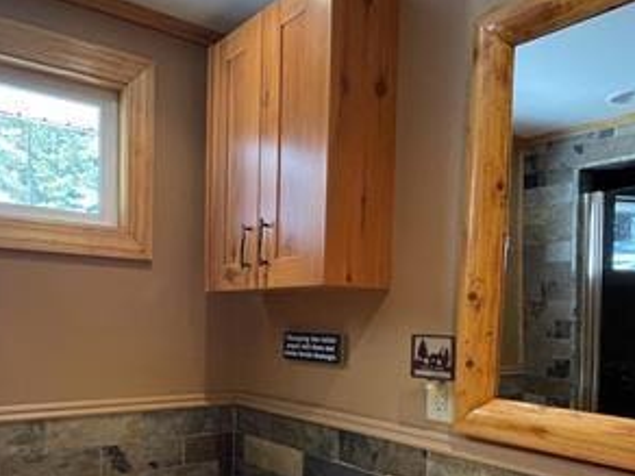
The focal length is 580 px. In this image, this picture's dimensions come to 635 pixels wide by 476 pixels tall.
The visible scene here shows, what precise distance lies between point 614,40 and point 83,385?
1677 millimetres

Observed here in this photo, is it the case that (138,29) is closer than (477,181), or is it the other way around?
(477,181)

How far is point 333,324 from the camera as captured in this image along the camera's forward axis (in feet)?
6.09

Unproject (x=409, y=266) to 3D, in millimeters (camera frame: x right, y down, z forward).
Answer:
(240, 94, 1678)

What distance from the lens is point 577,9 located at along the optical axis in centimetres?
144

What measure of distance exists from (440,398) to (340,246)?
48 centimetres

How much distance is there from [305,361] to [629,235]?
3.18 ft

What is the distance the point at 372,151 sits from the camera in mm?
1711

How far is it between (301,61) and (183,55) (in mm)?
680

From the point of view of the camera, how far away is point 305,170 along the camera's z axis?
1664 millimetres

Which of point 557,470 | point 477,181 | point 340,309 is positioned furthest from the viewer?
point 340,309

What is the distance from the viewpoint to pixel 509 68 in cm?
154

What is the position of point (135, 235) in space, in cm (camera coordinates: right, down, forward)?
(-64, 0, 199)

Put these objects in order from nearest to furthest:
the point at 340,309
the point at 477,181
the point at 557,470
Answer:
1. the point at 557,470
2. the point at 477,181
3. the point at 340,309

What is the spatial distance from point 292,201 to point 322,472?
0.85 meters

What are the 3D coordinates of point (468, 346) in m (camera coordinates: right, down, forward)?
(0.36, 0.28, 1.48)

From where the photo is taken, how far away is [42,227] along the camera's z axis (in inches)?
69.9

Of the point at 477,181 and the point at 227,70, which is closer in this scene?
the point at 477,181

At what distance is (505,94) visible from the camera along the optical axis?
154cm

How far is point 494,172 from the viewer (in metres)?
1.52

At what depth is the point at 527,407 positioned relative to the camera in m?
1.37

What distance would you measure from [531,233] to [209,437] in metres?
1.31

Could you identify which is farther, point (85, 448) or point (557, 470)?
point (85, 448)
